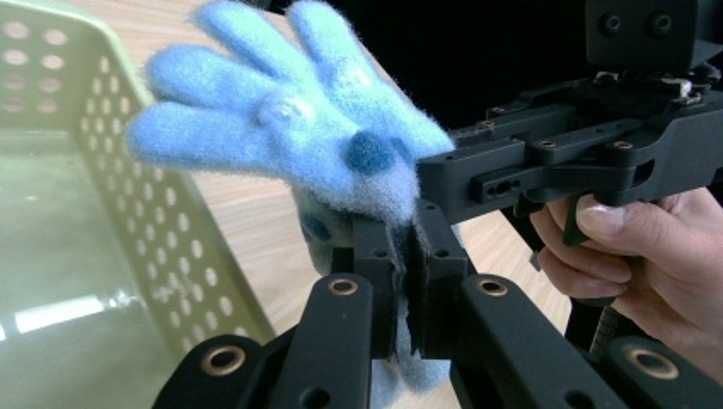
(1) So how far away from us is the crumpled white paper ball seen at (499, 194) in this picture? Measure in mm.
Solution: The camera can't see the crumpled white paper ball from here.
